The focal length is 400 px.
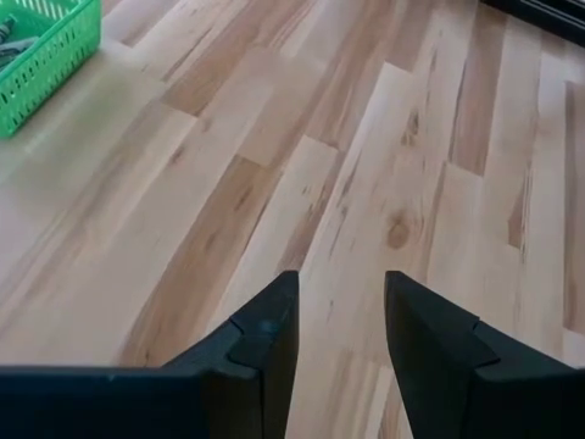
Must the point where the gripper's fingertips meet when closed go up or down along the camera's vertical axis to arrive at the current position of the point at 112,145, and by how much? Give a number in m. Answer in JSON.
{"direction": "up", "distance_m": 0.079}

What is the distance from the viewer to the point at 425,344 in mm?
74

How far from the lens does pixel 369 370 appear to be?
273 millimetres

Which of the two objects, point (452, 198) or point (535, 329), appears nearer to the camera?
point (535, 329)

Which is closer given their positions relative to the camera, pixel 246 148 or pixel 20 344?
pixel 20 344

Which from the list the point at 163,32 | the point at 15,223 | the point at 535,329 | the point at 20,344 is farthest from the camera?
the point at 163,32

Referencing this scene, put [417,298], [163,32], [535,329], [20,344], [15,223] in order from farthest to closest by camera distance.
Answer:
[163,32]
[535,329]
[15,223]
[20,344]
[417,298]

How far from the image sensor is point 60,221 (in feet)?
0.93

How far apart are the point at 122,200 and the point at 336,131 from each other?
0.20 m

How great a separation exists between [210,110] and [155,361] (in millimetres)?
214

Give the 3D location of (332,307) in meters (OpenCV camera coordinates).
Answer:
(0.030, 0.065, 0.290)

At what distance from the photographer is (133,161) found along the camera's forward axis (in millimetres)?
318

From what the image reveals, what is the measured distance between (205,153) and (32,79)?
0.13 meters

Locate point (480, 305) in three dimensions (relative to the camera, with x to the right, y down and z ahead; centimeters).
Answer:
(15.3, 7.0, 31.2)

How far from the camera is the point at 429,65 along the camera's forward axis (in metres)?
0.44

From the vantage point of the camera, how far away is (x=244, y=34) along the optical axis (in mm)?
410

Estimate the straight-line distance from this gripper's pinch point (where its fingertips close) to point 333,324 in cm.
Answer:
18.4

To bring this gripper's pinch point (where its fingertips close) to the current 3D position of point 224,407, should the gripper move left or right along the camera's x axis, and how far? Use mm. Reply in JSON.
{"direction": "left", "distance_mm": 22}

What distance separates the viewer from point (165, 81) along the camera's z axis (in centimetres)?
36.2

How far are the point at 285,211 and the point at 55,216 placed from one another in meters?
0.17

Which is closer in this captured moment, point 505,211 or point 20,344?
point 20,344

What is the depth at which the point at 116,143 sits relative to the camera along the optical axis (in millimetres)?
322

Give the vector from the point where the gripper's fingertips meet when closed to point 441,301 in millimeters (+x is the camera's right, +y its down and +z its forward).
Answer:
(17, -2, -26)

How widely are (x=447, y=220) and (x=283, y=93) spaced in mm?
194

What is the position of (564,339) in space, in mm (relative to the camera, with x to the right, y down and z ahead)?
(223, 98, 310)

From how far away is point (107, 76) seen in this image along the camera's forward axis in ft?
1.16

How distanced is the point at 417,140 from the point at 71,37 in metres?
0.31
